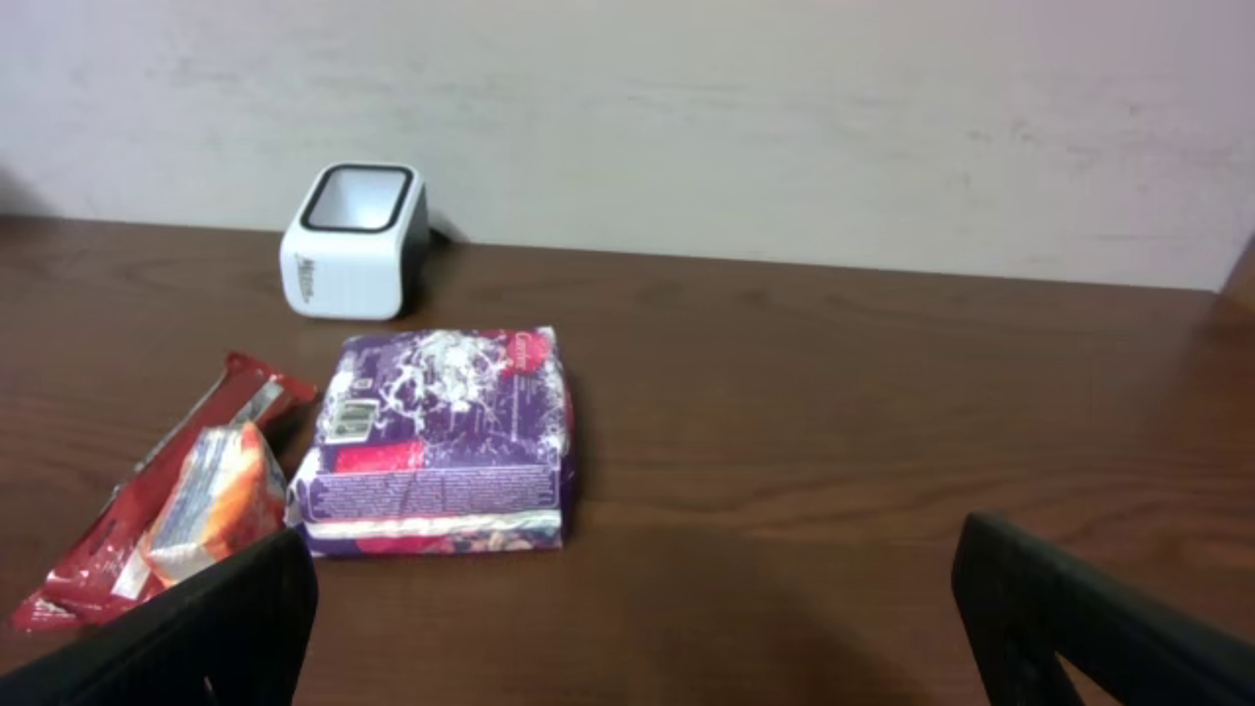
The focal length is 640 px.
Q1. Is the purple snack pack at a smaller or larger distance from the camera than the white barcode scanner? Say closer or farther.
A1. closer

Q2. Is the purple snack pack over 4.7 centimeters across? True or false?
A2. True.

Q3. If you start at the purple snack pack and move toward the white barcode scanner in the picture, do you go down or up?
A3. up

